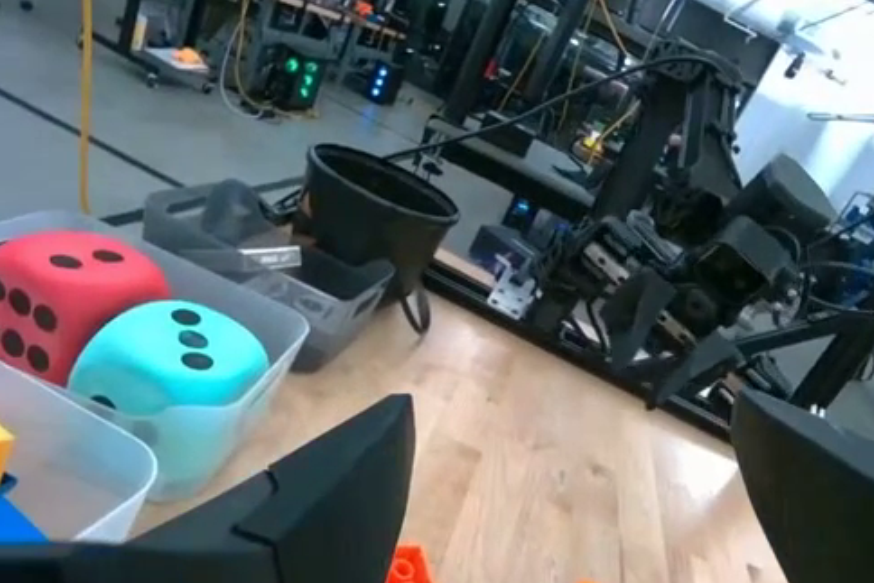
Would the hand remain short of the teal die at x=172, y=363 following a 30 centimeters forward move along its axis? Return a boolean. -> false
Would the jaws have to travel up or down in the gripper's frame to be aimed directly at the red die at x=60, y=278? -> down
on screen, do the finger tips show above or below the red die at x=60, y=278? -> below
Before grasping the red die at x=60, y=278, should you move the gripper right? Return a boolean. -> false
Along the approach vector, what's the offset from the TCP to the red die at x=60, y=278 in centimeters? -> 22.8
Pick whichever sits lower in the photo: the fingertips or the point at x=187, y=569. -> the point at x=187, y=569
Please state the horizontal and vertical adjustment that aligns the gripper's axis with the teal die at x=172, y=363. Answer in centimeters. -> 20.1 to the left, 8.3 down
